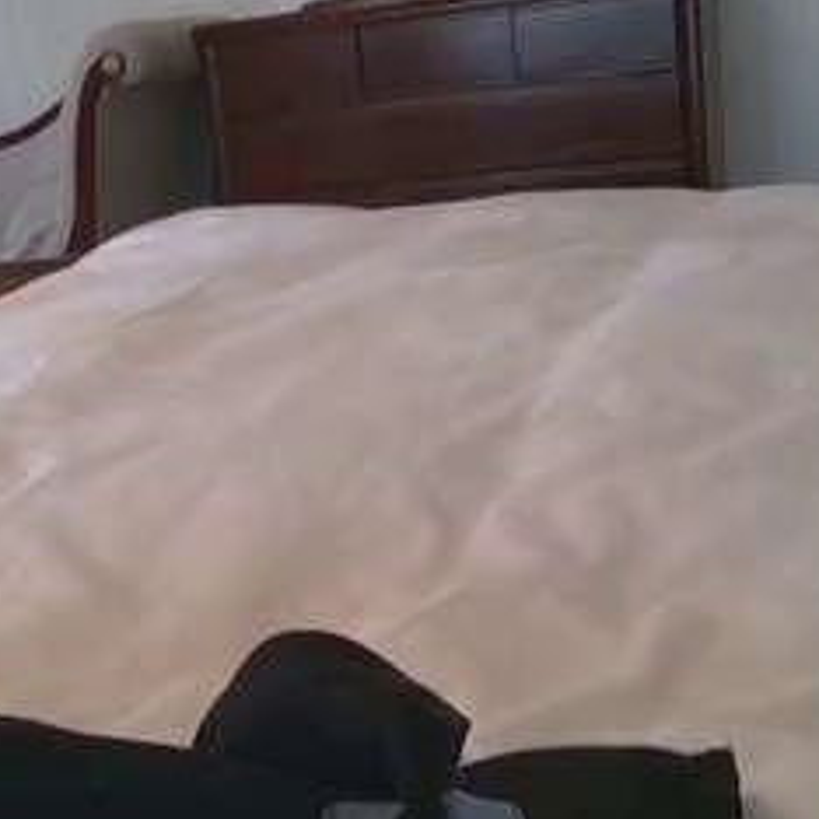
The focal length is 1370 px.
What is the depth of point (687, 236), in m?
1.231
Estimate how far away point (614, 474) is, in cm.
66.2
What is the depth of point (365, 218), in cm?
150.8
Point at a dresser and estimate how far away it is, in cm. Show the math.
Position in the image: (561, 78)
Edge pixels: (207, 100), (711, 72)
Size in the image = sqrt((711 - 207)^2 + (100 - 72)^2) = 505 px
Real size: about 115.1 cm
Distance from the camera = focal length * real size / size in the image = 1370 * 115.1 / 505 = 312.3 cm
